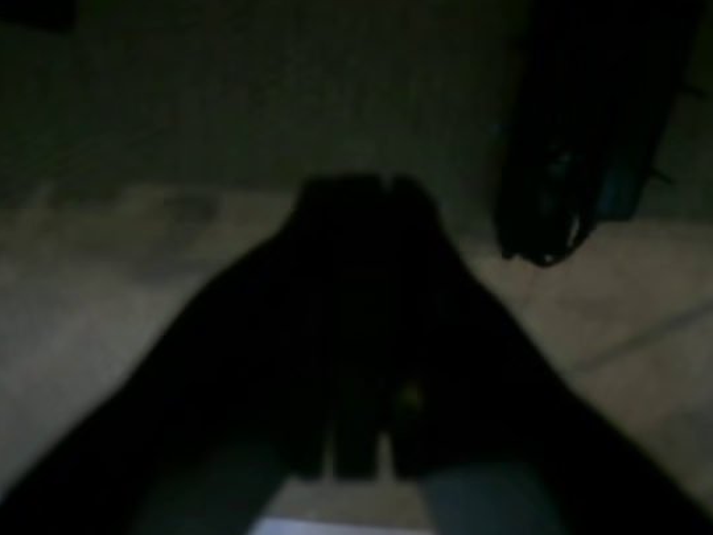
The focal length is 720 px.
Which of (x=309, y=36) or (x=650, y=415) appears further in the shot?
(x=650, y=415)

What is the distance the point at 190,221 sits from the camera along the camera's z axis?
66.6cm

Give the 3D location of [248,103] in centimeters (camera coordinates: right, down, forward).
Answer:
(-8.9, -13.5, 59.2)

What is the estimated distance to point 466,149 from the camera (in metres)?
0.605

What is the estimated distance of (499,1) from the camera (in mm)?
533

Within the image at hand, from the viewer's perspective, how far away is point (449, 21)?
54.3 cm

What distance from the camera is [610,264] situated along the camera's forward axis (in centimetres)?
70.0

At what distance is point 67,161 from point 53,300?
0.566 feet

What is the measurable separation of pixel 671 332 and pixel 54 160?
0.625m

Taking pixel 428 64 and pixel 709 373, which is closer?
pixel 428 64

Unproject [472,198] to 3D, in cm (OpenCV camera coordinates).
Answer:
(10.1, -6.0, 63.3)

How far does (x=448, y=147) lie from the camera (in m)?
0.605

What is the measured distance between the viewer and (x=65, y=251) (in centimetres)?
69.7

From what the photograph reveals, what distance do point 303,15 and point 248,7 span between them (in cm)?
4.2

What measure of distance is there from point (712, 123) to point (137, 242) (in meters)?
0.525

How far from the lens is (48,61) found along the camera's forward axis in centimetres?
58.0

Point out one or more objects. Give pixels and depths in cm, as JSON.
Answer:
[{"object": "dim floor", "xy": [15, 313], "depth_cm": 74.9}]
